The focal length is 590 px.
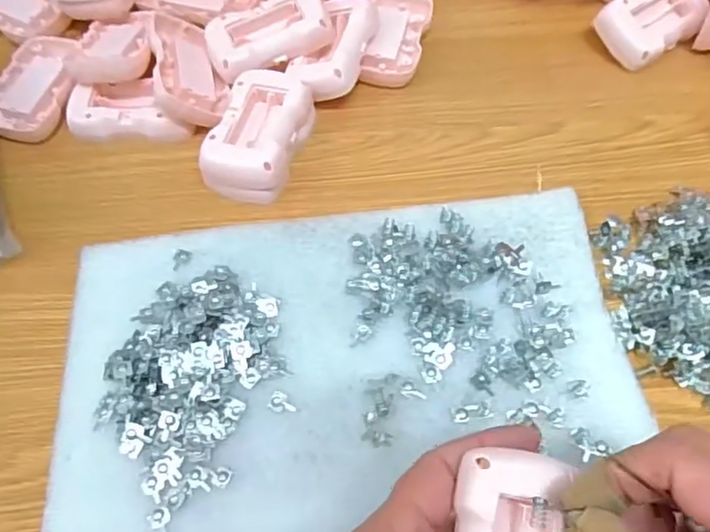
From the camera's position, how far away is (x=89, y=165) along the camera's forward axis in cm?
40.8

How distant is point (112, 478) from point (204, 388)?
6.1 cm

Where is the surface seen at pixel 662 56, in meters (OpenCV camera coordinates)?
(0.228, -0.155, 0.442)

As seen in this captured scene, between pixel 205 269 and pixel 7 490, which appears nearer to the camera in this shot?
pixel 7 490

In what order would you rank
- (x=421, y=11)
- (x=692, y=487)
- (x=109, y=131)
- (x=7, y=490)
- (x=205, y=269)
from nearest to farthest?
(x=692, y=487), (x=7, y=490), (x=205, y=269), (x=109, y=131), (x=421, y=11)

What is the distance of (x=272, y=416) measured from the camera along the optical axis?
301 mm

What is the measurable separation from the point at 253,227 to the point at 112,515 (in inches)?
6.98

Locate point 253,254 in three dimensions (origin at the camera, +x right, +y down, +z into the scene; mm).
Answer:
(-61, -6, 357)

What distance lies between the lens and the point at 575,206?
0.36 metres

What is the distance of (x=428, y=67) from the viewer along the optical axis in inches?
17.33

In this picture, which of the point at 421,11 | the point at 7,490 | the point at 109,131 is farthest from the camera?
the point at 421,11

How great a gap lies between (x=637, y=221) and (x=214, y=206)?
0.27 meters

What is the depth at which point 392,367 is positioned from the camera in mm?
313

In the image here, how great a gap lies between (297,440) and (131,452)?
0.08 metres

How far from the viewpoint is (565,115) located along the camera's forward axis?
417mm

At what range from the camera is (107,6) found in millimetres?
447

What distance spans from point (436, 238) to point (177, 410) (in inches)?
6.90

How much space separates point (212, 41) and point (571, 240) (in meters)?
0.28

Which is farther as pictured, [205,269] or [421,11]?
[421,11]

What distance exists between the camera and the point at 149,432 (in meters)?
0.30

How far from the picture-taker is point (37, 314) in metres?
0.36

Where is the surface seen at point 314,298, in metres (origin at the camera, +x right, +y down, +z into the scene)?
(-0.023, 0.019, 0.338)

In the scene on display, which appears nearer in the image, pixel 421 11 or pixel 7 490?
pixel 7 490
